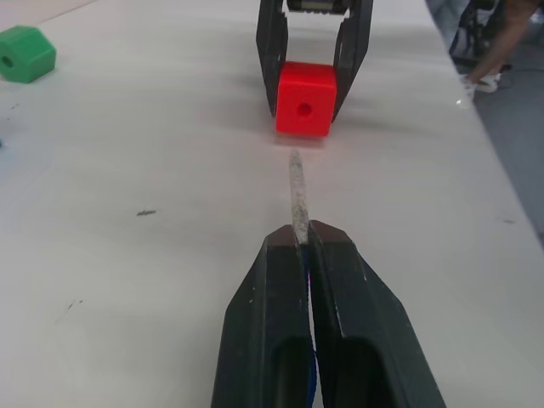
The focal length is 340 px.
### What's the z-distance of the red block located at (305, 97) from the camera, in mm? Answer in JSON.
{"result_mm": 164}

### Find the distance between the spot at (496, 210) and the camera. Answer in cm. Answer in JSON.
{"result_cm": 15}

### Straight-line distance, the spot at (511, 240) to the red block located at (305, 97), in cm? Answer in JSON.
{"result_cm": 11}

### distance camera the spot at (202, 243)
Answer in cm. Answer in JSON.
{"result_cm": 13}

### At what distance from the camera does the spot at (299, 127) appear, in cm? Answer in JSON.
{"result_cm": 17}

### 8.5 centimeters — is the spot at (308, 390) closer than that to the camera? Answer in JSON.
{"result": true}

